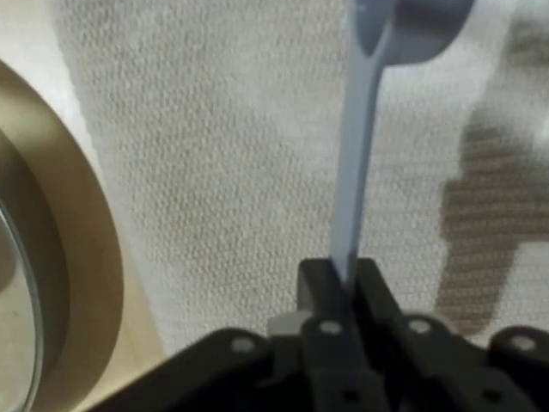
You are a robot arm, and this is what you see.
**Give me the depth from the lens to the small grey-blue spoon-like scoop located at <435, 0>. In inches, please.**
4.9 in.

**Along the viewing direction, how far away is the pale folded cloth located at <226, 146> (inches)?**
8.7 in.

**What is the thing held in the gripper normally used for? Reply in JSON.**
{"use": "scooping or stirring food"}

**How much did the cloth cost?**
Can't tell from the photo.

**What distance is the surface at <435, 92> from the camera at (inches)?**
8.0 in.

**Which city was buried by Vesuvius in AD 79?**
Pompeii was buried when Vesuvius erupted in AD 79.

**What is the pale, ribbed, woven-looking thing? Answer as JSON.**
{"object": "cloth"}

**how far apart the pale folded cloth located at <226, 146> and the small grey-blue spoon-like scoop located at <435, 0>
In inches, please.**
4.3 in.

